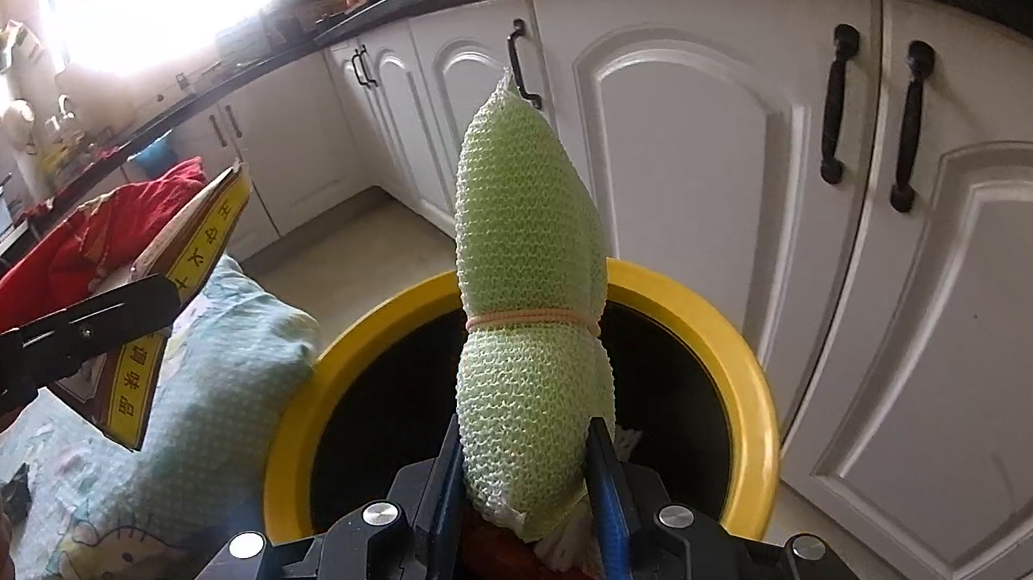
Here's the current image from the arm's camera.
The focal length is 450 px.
Input: Which vertical edge of the frame is not the closest one to the pale blue cartoon-cat cloth located at (257,349), right or left?
[a] left
[b] right
Output: b
Input: With the camera held level facing north, which way from centre lies the pale blue cartoon-cat cloth located at (257,349), east or west?
[a] west
[b] east
Output: a
